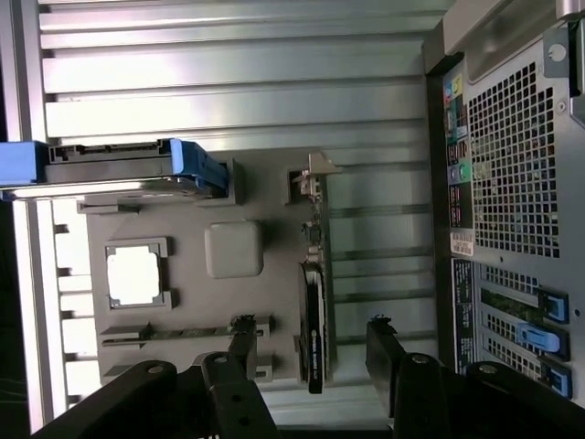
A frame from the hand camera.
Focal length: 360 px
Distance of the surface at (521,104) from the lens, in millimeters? 218 millimeters
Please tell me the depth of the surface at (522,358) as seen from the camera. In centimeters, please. 25.6 centimeters
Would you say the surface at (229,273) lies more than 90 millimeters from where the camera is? yes
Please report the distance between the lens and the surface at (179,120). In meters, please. 0.329 meters
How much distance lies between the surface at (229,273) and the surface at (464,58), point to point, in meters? 0.243 meters
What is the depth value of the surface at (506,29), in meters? 0.228 meters
